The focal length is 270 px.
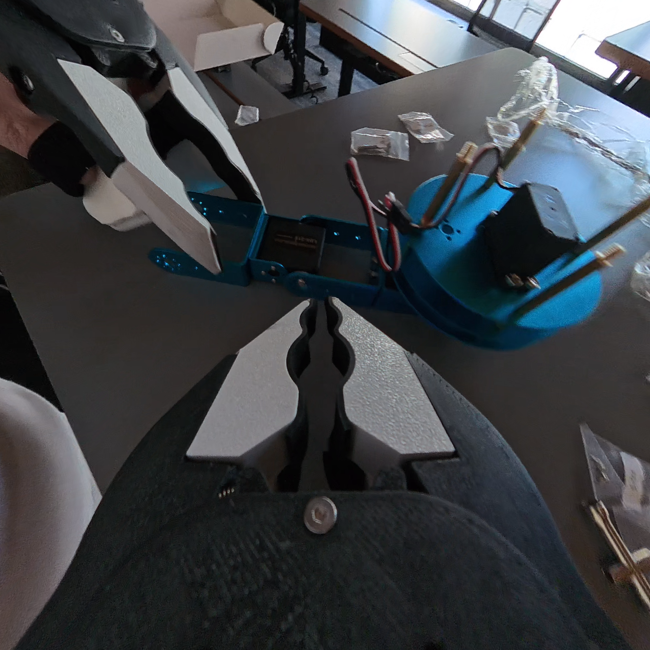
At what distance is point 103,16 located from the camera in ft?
0.421

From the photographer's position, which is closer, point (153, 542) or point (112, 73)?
point (153, 542)

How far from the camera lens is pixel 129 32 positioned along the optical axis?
138 mm

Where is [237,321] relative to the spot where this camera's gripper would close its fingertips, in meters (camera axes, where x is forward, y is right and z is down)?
(0.029, -0.057, 0.011)

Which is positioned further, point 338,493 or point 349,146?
point 349,146

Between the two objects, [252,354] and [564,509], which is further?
[564,509]

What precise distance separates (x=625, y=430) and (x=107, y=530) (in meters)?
0.272

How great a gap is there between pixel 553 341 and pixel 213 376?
0.238m

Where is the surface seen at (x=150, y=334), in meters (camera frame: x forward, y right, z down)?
(0.171, -0.109, 0.006)

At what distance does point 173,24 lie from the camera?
927 mm

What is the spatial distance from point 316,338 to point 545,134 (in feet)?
1.343

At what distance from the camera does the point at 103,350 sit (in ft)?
0.537

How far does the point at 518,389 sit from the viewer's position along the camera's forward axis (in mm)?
184

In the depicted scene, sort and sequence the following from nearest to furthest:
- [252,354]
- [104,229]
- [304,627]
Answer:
[304,627], [252,354], [104,229]

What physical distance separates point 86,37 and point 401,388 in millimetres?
195

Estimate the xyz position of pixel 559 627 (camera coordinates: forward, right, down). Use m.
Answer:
(0.038, 0.033, 0.043)

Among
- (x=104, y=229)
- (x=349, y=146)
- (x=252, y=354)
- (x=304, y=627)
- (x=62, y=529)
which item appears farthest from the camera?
(x=349, y=146)

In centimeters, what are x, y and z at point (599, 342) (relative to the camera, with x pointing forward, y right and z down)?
(20.9, 21.0, 1.3)

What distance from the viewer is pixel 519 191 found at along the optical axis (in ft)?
0.465

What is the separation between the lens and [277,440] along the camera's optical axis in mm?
68

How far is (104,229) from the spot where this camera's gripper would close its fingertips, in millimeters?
179

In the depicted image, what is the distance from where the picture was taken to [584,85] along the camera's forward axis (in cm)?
43.1

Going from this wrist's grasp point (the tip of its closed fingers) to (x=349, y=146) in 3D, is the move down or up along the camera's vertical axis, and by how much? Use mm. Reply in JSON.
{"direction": "up", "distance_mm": 174}

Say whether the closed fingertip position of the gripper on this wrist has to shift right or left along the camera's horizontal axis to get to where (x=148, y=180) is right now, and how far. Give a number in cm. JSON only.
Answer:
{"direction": "left", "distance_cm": 8.2}

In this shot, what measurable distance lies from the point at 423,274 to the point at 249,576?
0.141 meters

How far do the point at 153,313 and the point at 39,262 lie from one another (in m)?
0.089

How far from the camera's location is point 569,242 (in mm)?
123
